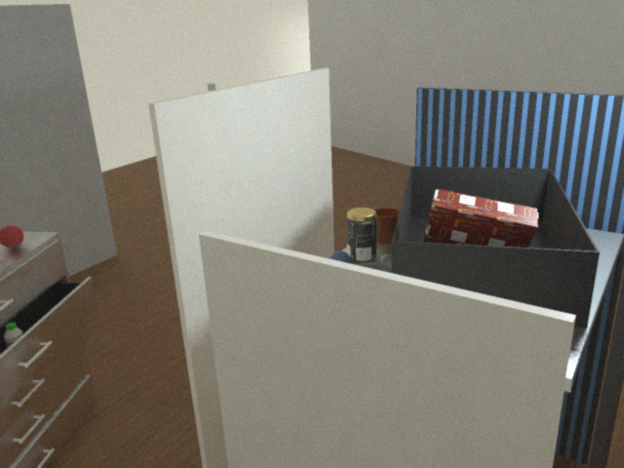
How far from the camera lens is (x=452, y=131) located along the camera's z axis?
1.813m

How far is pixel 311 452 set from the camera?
1.120 metres

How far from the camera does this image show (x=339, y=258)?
4.585ft

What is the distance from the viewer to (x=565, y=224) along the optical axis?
4.494 ft

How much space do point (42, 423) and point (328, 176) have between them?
135.2 cm

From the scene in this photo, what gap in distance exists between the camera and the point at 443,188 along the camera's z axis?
1711mm

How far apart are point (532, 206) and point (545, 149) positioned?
17.4 centimetres

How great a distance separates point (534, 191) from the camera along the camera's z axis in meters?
1.653

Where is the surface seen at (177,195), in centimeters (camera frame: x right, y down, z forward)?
(-34.6, -9.9, 144.5)

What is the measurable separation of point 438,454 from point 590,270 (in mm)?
476

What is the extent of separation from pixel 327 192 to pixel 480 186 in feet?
1.950

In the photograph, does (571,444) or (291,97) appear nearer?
(291,97)

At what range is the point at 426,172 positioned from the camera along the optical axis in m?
1.704

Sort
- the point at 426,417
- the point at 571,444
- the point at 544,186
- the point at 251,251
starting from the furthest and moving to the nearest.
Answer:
the point at 571,444 → the point at 544,186 → the point at 251,251 → the point at 426,417

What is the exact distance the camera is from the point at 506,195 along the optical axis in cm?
167.6

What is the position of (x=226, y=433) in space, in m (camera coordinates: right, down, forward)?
(-0.192, 0.448, 1.260)

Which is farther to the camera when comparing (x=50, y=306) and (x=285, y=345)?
(x=50, y=306)

